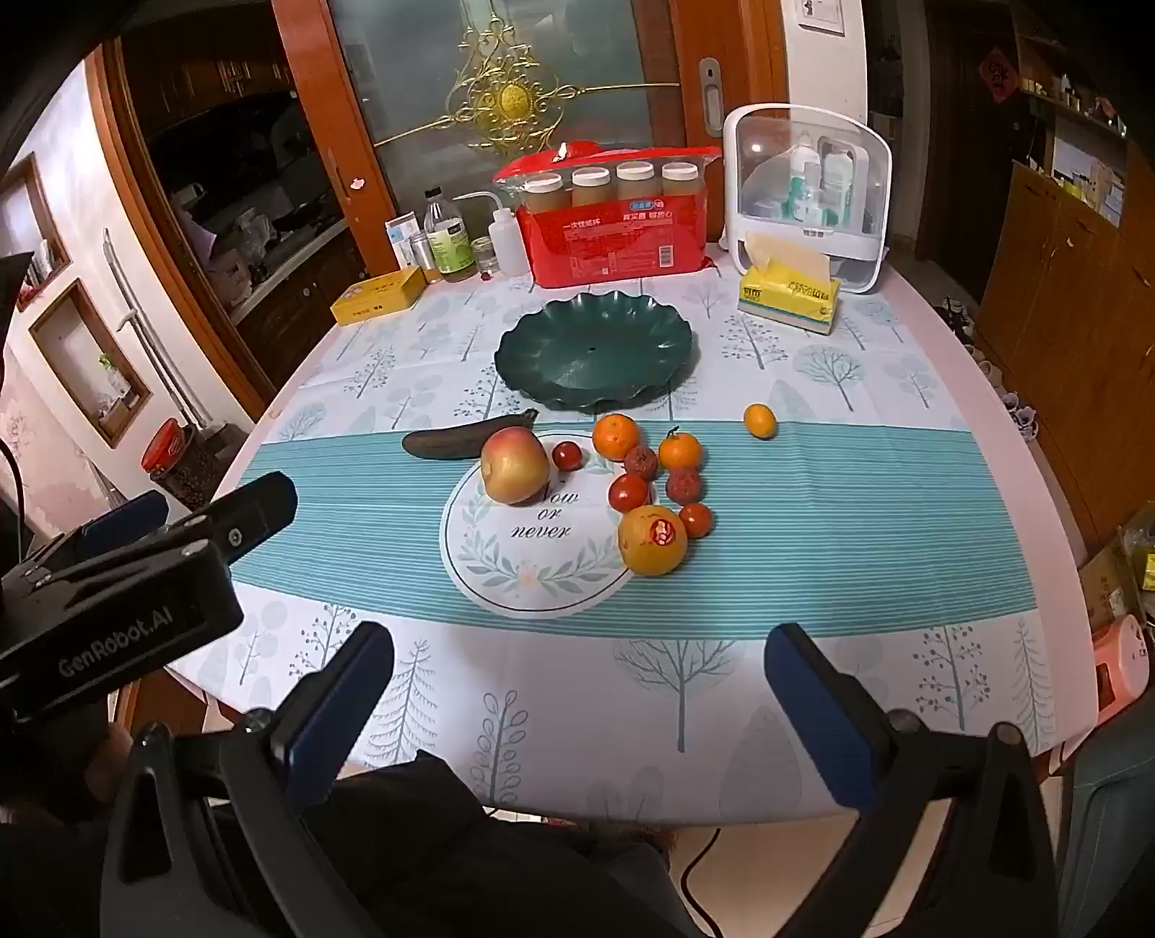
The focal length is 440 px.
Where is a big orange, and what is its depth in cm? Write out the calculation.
Pixel: (615, 434)
Edge pixels: (599, 453), (630, 418)
Size in pixels = sqrt((630 - 599)^2 + (453 - 418)^2) = 47 px
Real size ≈ 4.4 cm
Depth = focal length * real size / size in pixels = 440 * 4.4 / 47 = 41.2 cm
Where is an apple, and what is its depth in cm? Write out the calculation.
Pixel: (515, 464)
Edge pixels: (501, 429), (525, 500)
Size in pixels = sqrt((525 - 501)^2 + (500 - 429)^2) = 75 px
Real size ≈ 6.6 cm
Depth = focal length * real size / size in pixels = 440 * 6.6 / 75 = 38.7 cm
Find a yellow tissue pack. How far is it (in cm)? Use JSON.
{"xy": [787, 284], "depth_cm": 48.8}
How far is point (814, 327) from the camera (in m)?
0.50
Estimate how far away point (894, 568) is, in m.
0.30
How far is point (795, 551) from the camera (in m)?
0.33
